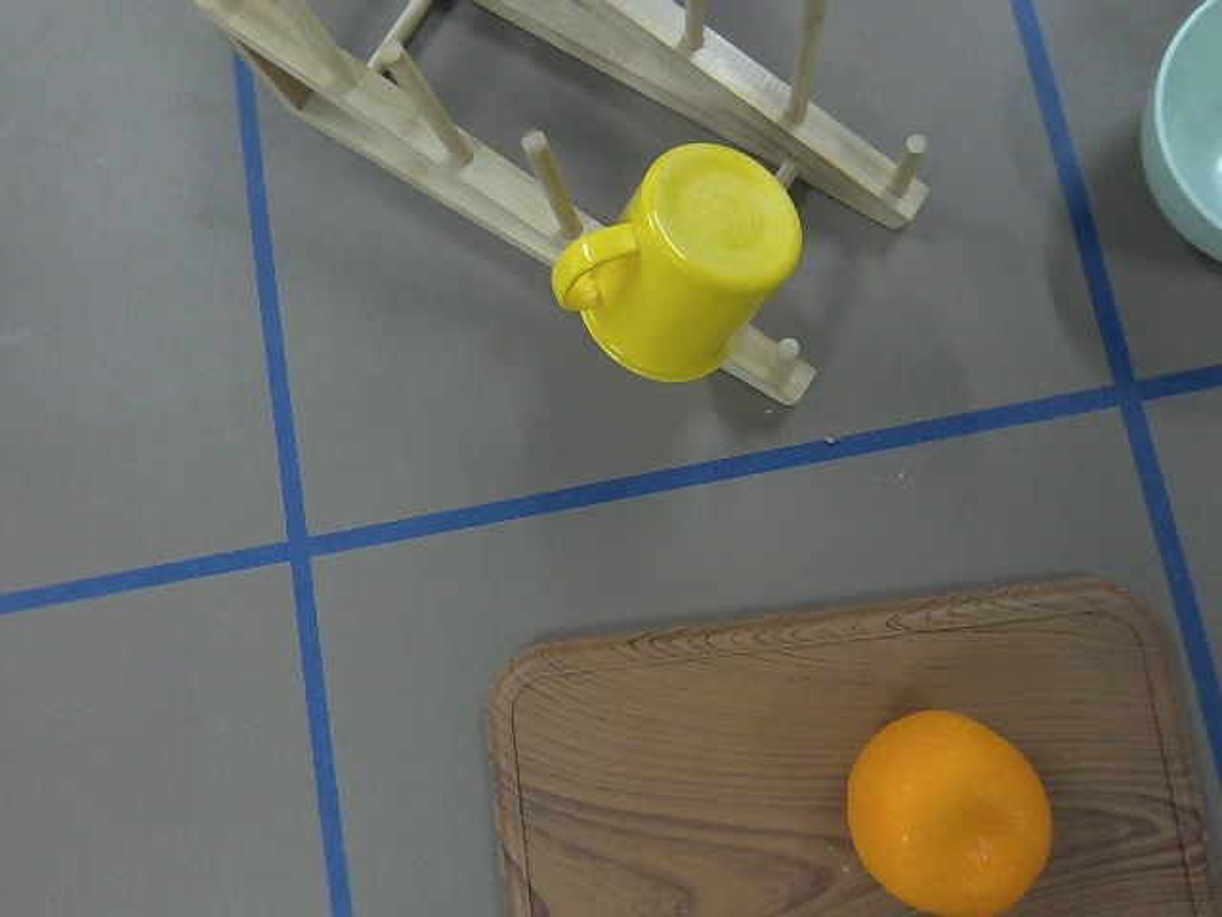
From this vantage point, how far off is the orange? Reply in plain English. The distance between the lens and the orange is 327 mm.
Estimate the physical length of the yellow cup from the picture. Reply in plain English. Measured along its longest side, the yellow cup is about 96 mm.
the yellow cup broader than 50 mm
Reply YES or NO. YES
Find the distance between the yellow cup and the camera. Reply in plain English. The range from the camera to the yellow cup is 318 mm.
